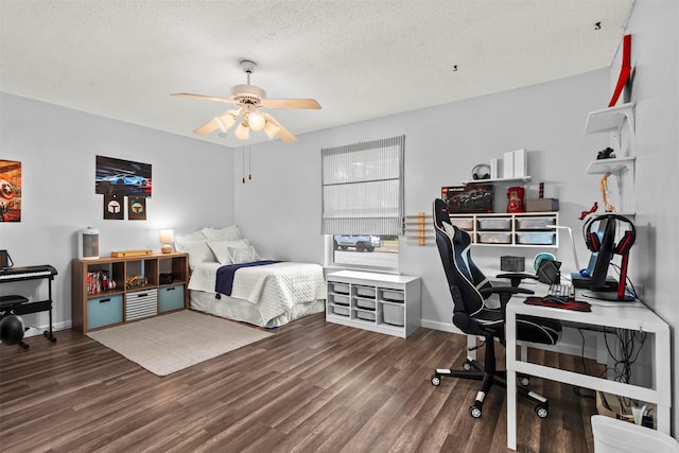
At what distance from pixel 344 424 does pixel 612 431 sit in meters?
1.37

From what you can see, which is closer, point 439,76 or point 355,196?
point 439,76

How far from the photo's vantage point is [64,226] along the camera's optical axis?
13.4ft

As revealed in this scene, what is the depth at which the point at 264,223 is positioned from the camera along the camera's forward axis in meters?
5.70

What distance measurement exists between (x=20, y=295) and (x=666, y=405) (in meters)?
5.39

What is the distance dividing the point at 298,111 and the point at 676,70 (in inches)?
135

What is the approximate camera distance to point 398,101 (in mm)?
3877

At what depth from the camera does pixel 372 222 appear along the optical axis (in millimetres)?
4508

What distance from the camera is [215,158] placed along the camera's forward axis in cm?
584

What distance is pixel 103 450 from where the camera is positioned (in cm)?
189

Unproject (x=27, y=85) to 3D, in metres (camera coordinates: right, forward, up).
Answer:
(-3.14, 3.45, 1.42)

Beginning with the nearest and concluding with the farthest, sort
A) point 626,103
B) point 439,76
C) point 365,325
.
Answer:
point 626,103 < point 439,76 < point 365,325

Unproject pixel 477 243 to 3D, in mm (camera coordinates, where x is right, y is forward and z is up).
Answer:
(1431, 3539, -175)

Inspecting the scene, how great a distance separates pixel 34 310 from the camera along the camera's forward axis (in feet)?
11.6

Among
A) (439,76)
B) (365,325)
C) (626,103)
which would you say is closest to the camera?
(626,103)

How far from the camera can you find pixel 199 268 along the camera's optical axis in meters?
4.81

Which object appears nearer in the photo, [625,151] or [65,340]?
[625,151]

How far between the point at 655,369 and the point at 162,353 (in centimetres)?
362

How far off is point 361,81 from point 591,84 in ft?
6.95

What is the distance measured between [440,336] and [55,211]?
183 inches

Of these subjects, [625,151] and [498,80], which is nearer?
[625,151]

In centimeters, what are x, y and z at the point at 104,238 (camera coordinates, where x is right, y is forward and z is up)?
(-305, 445, -15)

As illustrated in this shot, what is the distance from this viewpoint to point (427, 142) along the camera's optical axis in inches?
160
